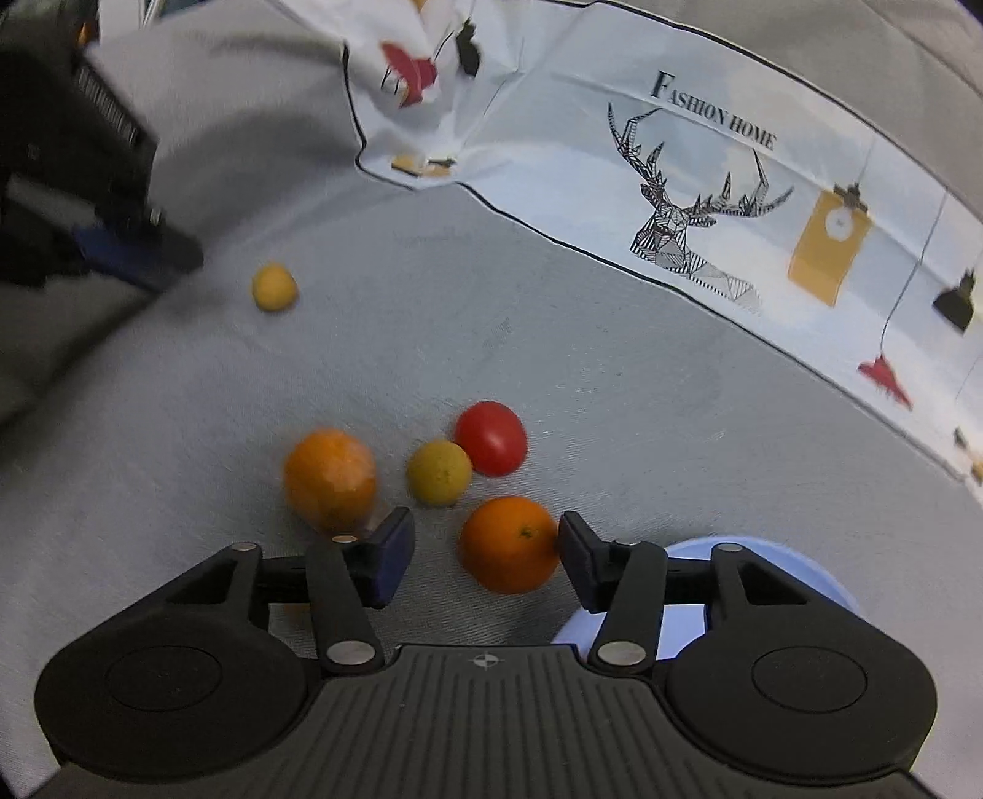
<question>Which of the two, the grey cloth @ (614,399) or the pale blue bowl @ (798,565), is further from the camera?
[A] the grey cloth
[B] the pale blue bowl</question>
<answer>A</answer>
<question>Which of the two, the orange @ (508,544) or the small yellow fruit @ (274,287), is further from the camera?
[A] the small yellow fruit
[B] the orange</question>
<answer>A</answer>
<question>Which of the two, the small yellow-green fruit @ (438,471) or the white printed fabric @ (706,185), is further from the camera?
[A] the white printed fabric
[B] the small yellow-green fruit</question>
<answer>A</answer>
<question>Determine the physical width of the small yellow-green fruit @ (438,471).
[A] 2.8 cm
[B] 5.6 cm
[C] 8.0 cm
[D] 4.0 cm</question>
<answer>A</answer>
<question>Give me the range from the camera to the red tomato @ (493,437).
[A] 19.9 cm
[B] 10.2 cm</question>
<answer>A</answer>
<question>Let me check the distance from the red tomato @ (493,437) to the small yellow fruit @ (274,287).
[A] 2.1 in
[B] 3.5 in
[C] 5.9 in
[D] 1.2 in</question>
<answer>C</answer>
